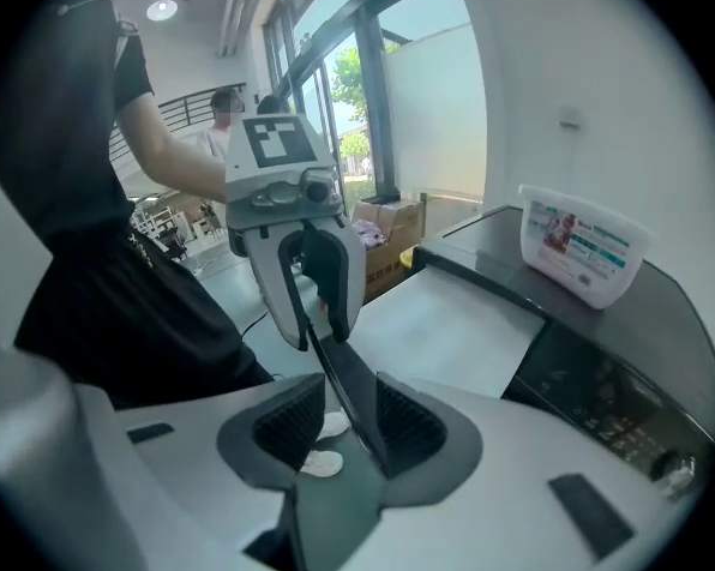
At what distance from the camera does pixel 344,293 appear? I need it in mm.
142 millimetres.
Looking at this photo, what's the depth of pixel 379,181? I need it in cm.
149.4 centimetres.
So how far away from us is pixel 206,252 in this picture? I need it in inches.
110.8 inches.
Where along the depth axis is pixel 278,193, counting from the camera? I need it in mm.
131 millimetres.
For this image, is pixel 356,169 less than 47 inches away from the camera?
Nope.
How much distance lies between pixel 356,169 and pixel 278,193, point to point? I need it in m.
2.162 metres.
